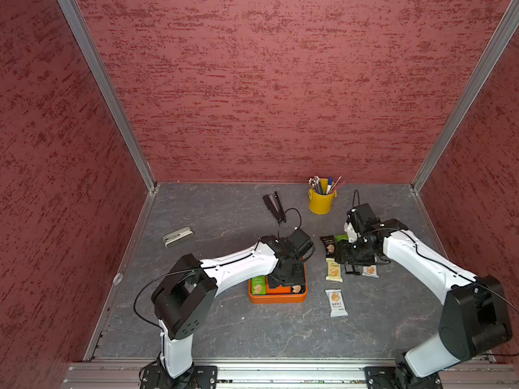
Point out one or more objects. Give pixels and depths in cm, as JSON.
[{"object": "white cookie pack bottom", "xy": [338, 308], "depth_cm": 87.6}, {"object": "pens in cup", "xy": [327, 185], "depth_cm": 109.4}, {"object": "yellow pen cup", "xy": [321, 204], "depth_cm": 110.9}, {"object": "aluminium front rail", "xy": [237, 381], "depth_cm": 76.7}]
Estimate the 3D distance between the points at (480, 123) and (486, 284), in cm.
68.5
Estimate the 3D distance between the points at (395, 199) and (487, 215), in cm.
35.6
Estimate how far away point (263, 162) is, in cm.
117.7
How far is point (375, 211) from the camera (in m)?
1.150
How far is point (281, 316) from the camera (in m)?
0.872
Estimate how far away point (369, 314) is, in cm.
88.0
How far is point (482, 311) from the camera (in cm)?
49.0
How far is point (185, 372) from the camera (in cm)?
64.4
